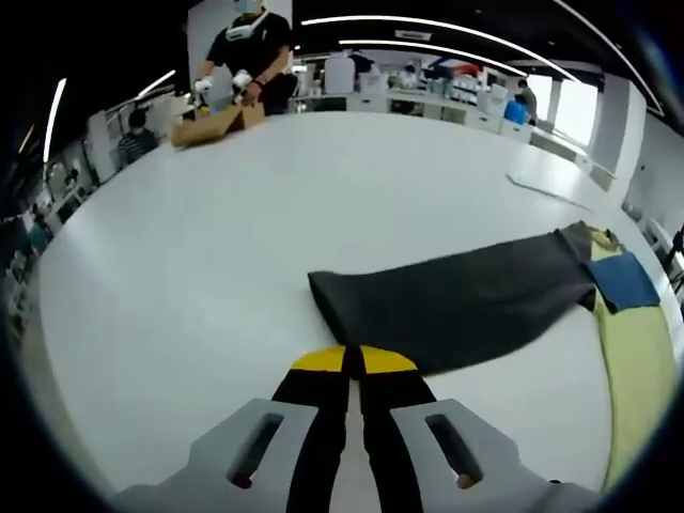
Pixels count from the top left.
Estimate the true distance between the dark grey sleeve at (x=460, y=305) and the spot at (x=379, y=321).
64 mm

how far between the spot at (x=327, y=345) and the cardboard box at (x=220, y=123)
831 mm

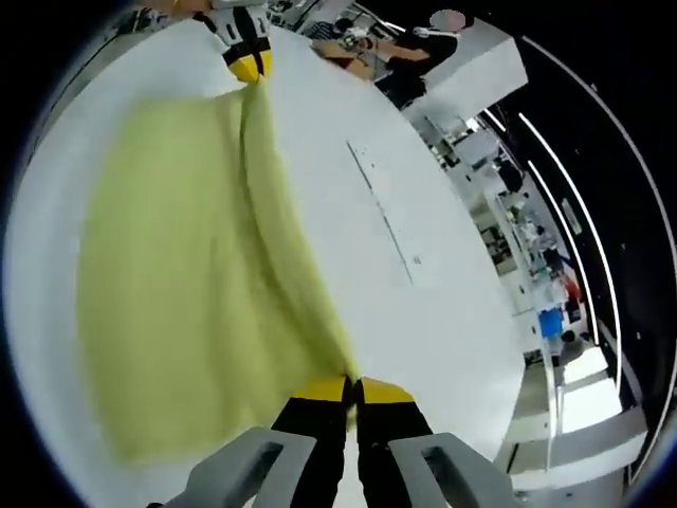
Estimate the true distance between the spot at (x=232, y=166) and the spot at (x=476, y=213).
2683 mm

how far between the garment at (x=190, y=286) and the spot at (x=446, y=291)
373 mm

